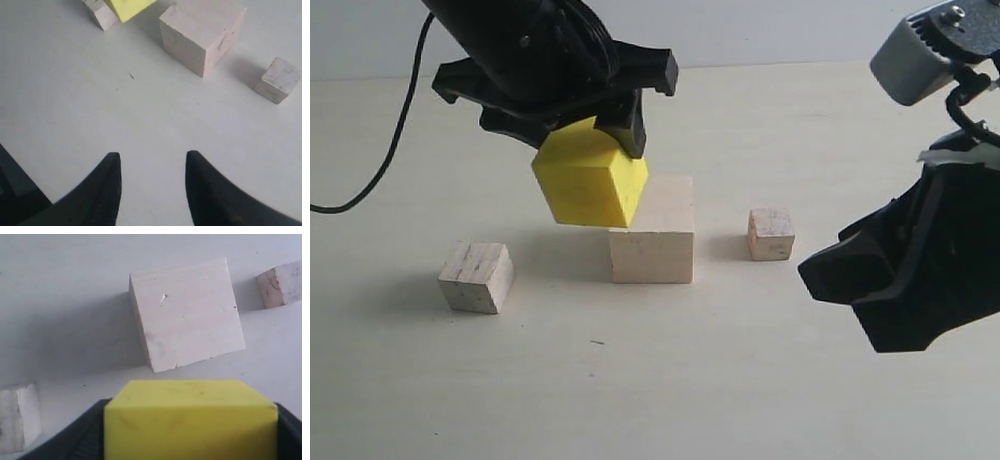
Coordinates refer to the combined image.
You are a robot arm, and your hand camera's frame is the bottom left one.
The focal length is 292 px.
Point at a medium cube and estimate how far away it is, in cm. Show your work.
Position in the image: (18, 417)
Opposite edges: (20, 386), (20, 451)
Apparent span = 451 − 386 = 65 px
Actual span ≈ 5.1 cm
Depth = focal length × actual span / apparent span = 292 × 5.1 / 65 = 22.9 cm
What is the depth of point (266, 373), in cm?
33.4
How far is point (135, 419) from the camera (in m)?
0.099
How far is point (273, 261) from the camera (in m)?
0.336
